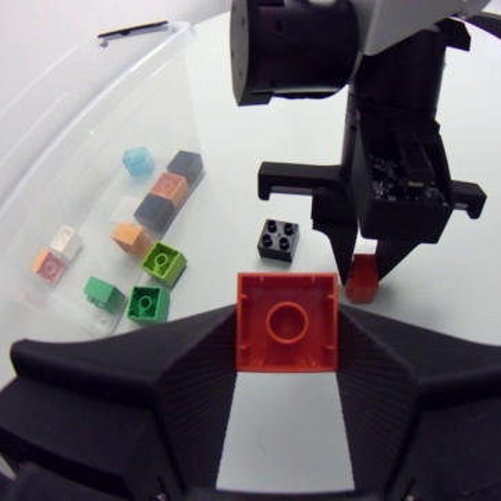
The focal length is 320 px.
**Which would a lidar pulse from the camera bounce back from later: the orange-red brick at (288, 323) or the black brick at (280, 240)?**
the black brick

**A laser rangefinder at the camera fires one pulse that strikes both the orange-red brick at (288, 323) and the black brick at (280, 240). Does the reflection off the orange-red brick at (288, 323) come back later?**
no

